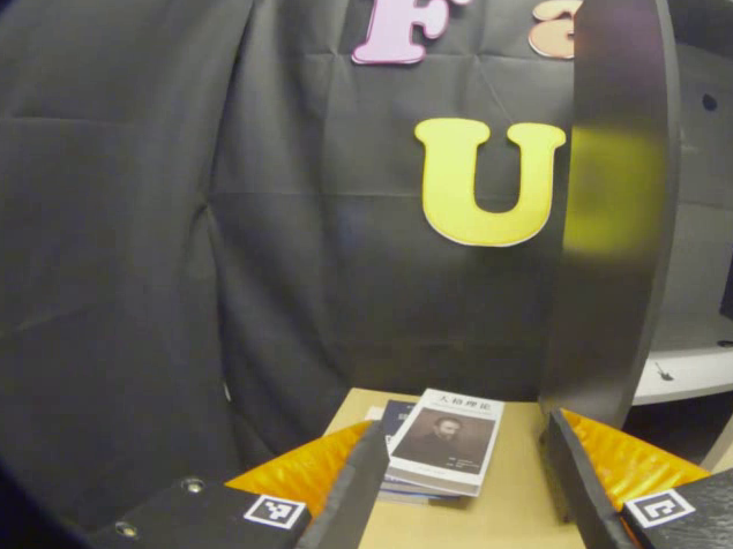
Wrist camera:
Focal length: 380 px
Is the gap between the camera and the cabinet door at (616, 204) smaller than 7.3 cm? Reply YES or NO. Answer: NO
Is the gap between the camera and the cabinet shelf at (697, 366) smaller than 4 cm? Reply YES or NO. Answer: NO
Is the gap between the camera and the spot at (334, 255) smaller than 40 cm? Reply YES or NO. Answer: YES
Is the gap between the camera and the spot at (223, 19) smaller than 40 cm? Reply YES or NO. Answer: YES
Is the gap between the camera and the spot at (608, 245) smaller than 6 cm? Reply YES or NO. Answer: NO
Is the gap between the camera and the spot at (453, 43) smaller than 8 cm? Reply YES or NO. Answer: NO
